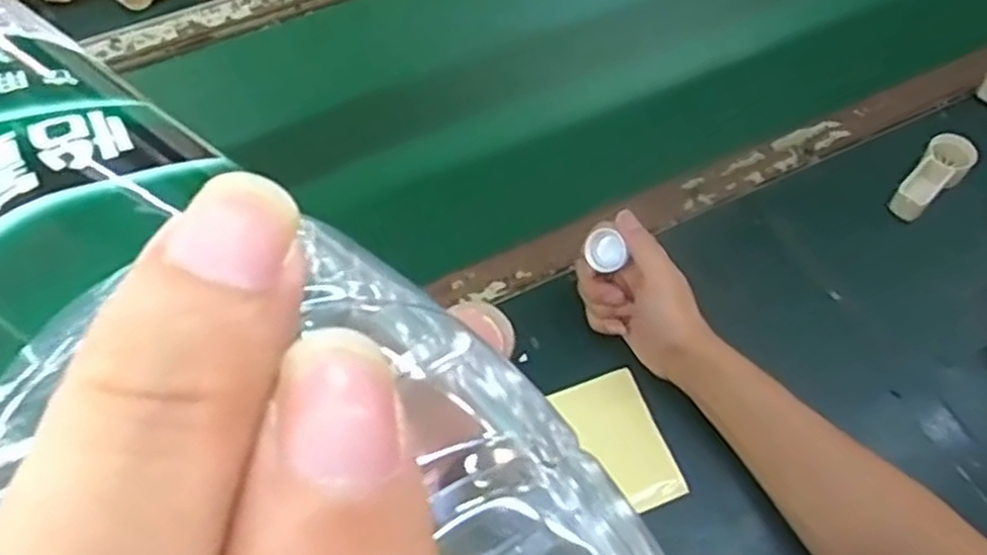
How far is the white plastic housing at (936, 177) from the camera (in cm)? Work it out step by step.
Endpoints: (965, 137), (896, 216)
Actual size: about 9.2 cm
Size in the image = sqrt((965 - 896)^2 + (216 - 137)^2) = 105 px
Focal length: about 780 px
Distance = focal length * actual size / size in the image = 780 * 9.2 / 105 = 68.3 cm
